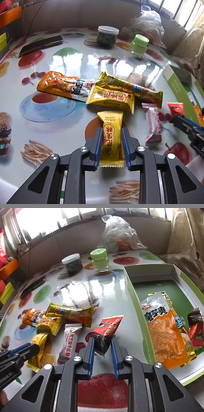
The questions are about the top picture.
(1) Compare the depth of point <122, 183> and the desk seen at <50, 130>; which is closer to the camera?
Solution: Point <122, 183>
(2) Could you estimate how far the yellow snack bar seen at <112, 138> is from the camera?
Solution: About 4.3 in
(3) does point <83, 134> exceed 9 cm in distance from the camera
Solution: Yes
